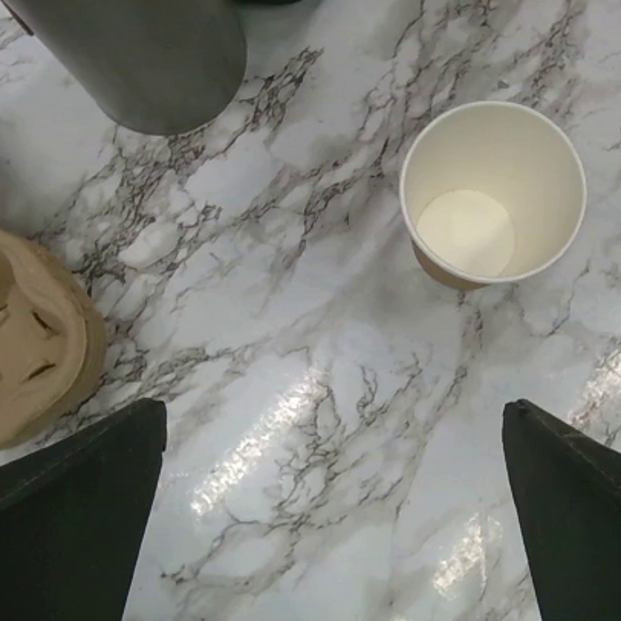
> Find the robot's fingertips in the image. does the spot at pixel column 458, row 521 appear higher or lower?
lower
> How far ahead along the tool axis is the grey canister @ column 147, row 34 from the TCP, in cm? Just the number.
22.2
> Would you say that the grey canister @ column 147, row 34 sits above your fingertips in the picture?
yes
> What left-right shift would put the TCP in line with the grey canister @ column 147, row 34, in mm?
left: 97
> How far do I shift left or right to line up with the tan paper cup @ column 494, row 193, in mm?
right: 91
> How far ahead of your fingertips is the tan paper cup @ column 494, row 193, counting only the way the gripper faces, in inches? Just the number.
8.7
